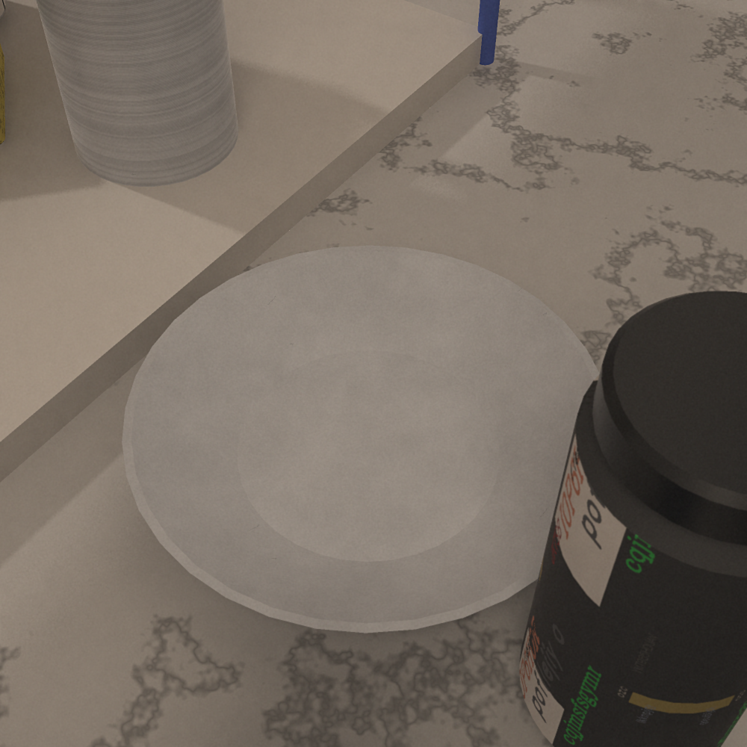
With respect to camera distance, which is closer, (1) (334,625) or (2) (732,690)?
(2) (732,690)

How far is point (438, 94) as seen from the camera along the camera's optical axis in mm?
500

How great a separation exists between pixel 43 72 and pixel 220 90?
4.59 inches

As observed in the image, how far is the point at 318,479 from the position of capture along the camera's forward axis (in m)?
0.350

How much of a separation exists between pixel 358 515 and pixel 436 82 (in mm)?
242

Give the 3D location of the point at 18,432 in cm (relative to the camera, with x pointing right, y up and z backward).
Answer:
(-12.0, -2.0, -35.0)

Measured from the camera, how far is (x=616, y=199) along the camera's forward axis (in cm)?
45.3

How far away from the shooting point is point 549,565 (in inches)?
9.89

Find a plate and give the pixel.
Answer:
[358,437]

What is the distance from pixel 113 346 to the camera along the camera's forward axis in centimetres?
37.3

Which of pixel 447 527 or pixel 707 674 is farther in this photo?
pixel 447 527

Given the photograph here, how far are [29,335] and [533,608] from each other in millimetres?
210

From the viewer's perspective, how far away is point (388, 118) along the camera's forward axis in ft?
1.535

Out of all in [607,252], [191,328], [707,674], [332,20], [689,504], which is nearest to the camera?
[689,504]

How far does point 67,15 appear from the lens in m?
0.378

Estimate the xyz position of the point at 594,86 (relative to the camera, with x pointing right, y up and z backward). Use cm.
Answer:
(10.9, 14.2, -51.0)

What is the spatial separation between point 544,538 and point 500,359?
0.269 ft

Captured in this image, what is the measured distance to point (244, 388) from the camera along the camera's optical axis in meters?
0.373
